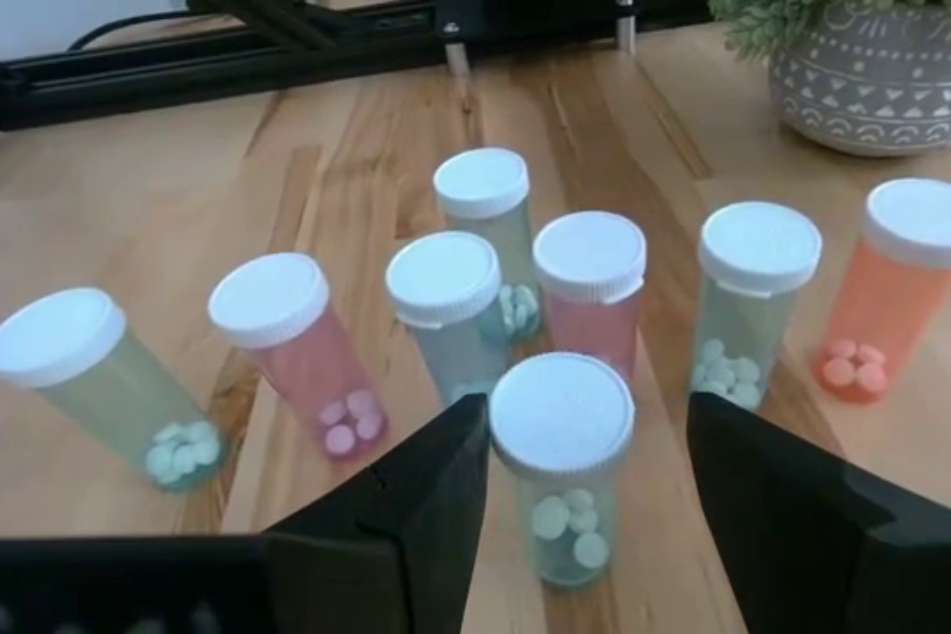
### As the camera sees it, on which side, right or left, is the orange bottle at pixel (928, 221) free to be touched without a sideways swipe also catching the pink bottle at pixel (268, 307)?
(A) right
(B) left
(A) right

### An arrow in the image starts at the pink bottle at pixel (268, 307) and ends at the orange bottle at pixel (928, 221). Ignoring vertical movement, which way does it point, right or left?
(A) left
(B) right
(B) right

